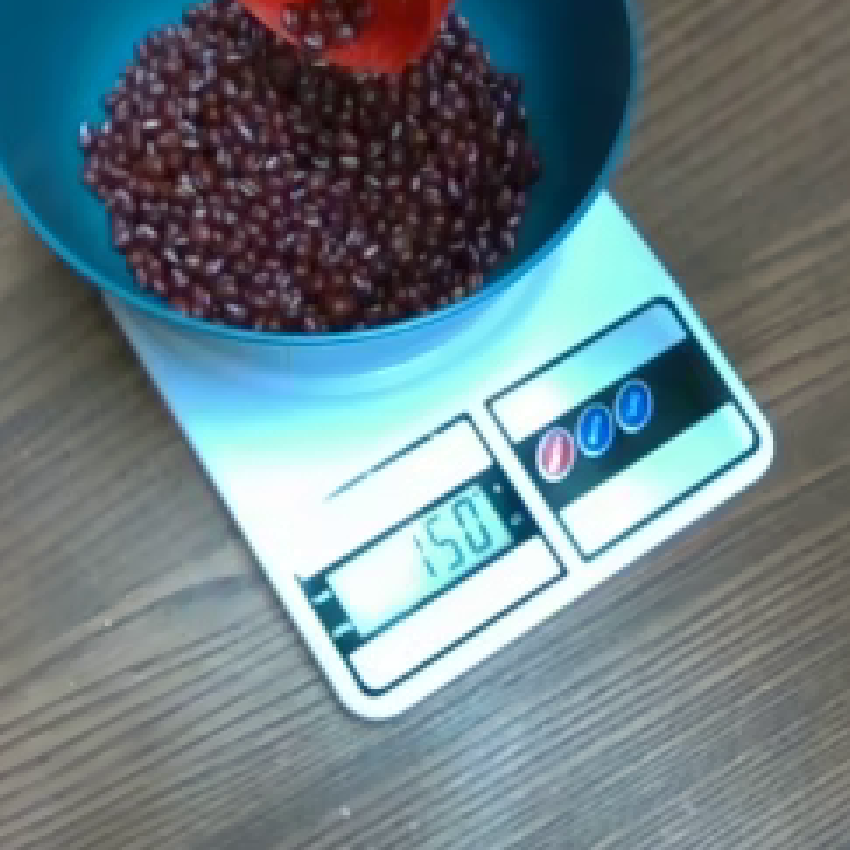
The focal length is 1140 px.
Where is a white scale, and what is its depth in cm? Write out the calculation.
Pixel: (449, 477)
Opposite edges: (239, 519), (659, 267)
Size in the image = sqrt((659 - 239)^2 + (519 - 267)^2) = 490 px
Actual size ≈ 15.0 cm
Distance = focal length * actual size / size in the image = 1140 * 15.0 / 490 = 34.9 cm
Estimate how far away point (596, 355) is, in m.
0.346
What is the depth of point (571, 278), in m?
0.352
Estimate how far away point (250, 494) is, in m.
0.328
